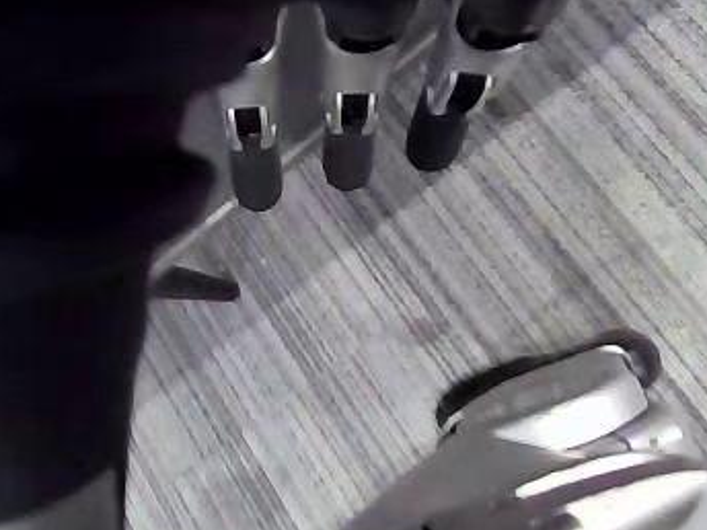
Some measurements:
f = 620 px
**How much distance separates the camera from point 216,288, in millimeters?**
around 604 millimeters

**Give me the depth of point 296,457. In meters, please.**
around 0.60 meters

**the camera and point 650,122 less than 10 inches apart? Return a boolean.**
false

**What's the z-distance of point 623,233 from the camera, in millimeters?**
around 597 millimeters

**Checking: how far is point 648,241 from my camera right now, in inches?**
around 23 inches

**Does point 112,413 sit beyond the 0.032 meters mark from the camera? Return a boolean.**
true

